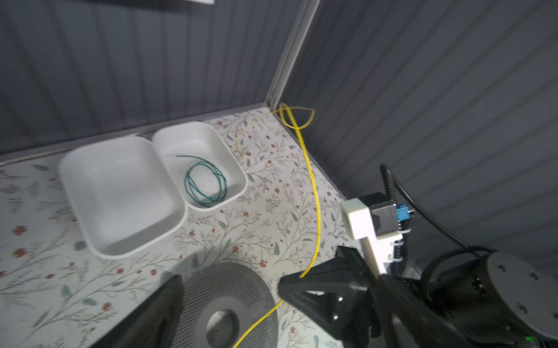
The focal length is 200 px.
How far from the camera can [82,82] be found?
0.412m

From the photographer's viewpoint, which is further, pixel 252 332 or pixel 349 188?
pixel 349 188

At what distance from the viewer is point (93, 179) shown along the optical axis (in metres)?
0.430

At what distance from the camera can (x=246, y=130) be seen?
70.4 centimetres

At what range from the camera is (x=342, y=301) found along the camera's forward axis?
0.653 ft

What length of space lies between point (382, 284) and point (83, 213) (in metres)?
0.489

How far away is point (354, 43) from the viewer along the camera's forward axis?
567mm

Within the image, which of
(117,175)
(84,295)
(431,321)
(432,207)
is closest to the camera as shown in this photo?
(431,321)

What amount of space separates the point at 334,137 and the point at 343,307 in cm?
59.5

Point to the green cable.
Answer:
(205, 180)

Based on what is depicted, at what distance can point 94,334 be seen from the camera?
1.043 feet

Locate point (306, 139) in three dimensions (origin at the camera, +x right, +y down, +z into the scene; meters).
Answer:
(0.115, -0.135, 0.819)

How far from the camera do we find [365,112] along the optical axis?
2.002 feet

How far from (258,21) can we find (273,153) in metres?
0.367

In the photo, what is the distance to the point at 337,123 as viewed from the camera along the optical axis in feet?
2.267

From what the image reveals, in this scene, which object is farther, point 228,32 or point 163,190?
point 228,32

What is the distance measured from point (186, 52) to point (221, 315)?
1.902 feet

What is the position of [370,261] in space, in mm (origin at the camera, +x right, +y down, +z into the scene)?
(93, 83, 199)
